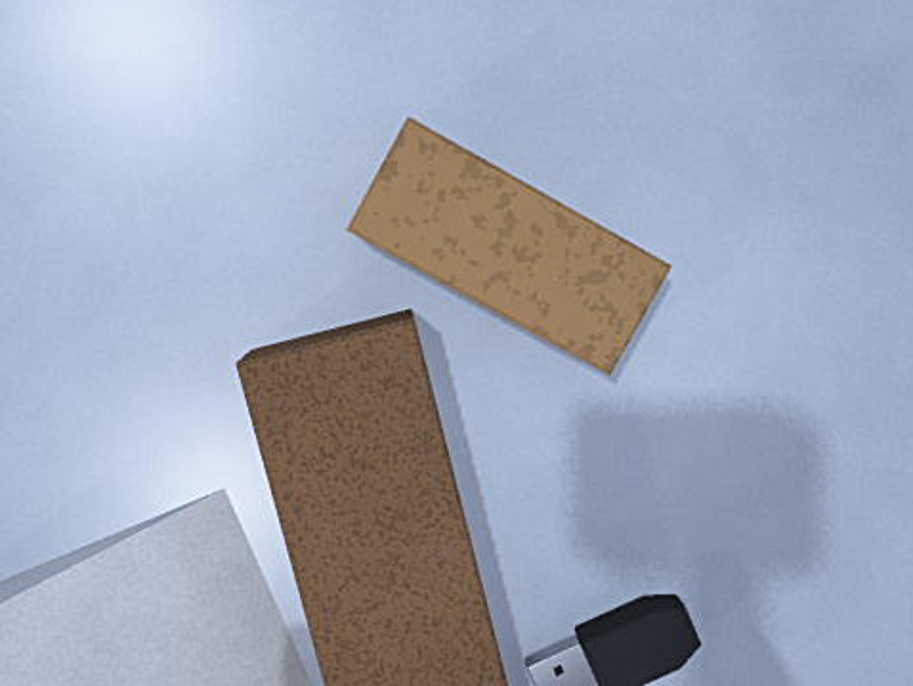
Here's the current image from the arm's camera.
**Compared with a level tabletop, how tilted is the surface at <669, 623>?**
around 12 deg

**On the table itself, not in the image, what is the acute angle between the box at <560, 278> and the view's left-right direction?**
around 29 deg

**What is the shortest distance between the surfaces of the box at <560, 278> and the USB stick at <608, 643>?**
around 5.0 centimeters

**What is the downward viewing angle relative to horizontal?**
around 82 deg

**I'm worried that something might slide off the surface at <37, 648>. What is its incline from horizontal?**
around 27 deg

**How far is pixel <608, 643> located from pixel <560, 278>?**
around 7.5 centimeters

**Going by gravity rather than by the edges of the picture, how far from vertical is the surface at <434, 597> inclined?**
around 90 deg

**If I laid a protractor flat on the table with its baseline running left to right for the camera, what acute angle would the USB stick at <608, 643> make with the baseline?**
around 24 deg

